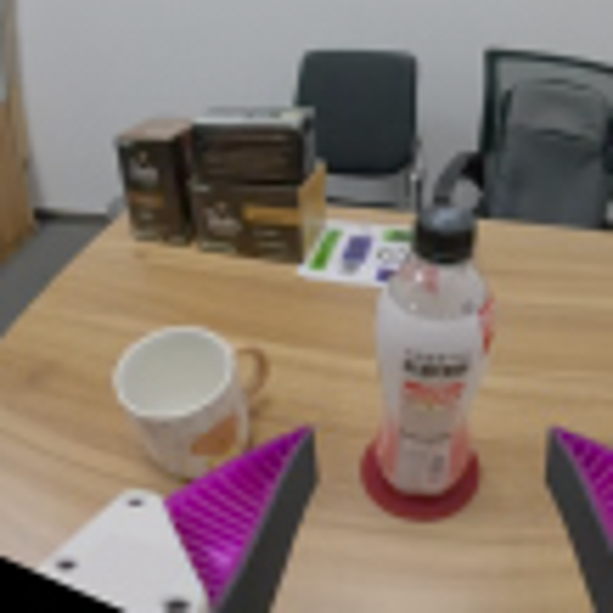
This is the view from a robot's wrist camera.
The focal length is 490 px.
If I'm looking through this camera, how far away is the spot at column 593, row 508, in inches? The depth is 4 inches.
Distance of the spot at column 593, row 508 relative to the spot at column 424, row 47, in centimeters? Looks like 171 centimeters.
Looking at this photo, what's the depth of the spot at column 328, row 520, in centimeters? The camera is 33 centimeters from the spot at column 328, row 520.
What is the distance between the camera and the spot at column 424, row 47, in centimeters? Estimated at 149 centimeters.
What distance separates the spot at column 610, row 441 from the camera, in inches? Close to 14 inches.
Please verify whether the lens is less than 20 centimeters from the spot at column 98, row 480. Nope
